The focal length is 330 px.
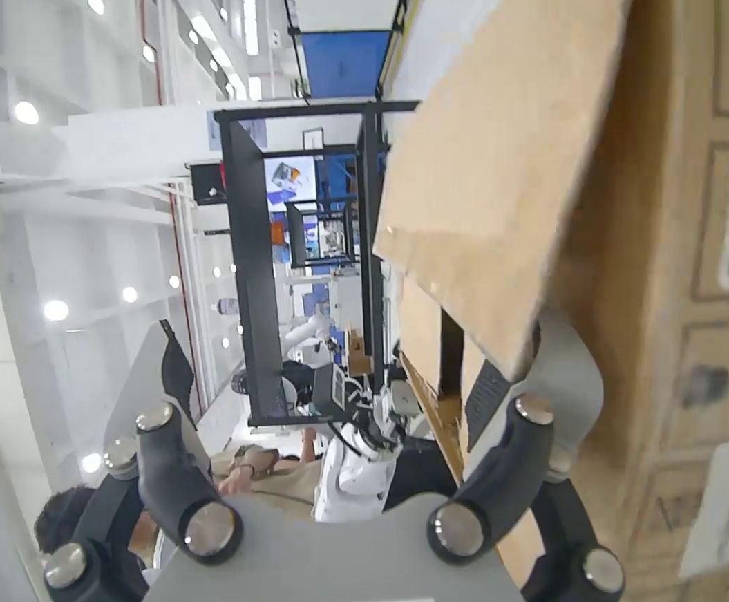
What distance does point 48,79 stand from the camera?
301.0cm

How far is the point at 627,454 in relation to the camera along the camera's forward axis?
0.09 m

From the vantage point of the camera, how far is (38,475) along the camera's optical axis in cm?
307.6

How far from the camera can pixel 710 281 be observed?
0.08m

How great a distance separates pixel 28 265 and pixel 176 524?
186.73 inches

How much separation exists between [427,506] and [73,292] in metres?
5.04

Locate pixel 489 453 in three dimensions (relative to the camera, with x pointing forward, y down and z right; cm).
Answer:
(7.0, 3.2, 2.5)

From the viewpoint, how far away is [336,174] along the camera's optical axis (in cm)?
314.6

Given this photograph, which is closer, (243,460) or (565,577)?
(565,577)

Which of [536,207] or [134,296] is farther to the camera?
[134,296]

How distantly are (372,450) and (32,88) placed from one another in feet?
15.72

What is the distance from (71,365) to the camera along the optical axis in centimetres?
367.2

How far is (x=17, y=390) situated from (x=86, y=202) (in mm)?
2251

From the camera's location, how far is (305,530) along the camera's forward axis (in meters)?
0.06

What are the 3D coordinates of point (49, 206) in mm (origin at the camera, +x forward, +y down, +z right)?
(3423, -1034, -3532)

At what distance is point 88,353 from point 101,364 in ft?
0.83

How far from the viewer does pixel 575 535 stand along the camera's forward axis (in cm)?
7.5

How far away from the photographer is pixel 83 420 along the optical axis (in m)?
3.79

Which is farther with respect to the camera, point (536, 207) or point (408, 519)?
point (536, 207)

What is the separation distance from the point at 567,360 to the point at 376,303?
0.75 m

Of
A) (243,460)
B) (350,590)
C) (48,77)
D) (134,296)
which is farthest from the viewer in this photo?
(134,296)

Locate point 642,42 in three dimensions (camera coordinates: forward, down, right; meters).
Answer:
(0.077, -0.064, 0.070)

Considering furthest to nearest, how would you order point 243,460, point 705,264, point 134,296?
point 134,296
point 243,460
point 705,264
